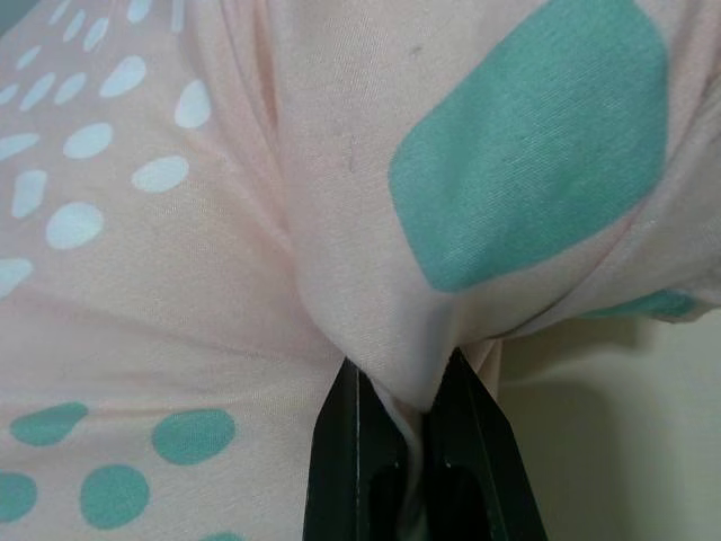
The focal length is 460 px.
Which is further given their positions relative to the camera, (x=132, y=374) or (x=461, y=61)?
(x=132, y=374)

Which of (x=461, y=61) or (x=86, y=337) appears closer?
(x=461, y=61)

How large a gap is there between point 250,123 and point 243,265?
1.31 inches

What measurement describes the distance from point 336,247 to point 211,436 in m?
0.058

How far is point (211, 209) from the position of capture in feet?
0.362

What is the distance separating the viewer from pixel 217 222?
10.9 cm

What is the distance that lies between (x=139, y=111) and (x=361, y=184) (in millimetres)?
92

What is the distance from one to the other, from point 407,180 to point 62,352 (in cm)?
9.9

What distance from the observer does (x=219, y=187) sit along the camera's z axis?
11.1cm

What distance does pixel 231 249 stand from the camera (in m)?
0.108

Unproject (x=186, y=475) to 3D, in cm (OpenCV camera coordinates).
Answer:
(-3.7, 4.5, 9.8)

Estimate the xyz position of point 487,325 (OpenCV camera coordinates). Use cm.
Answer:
(2.1, 1.0, 7.7)

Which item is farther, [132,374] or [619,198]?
[132,374]

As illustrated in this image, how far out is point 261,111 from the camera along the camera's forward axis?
0.337 feet

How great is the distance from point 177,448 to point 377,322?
0.208 feet

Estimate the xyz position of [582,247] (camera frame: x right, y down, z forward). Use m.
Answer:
(0.034, -0.003, 0.069)

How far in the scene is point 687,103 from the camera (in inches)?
2.45

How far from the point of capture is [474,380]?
76 mm

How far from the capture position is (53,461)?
10.7cm

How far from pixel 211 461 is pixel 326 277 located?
5.6 cm

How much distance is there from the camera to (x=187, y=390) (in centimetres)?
10.4
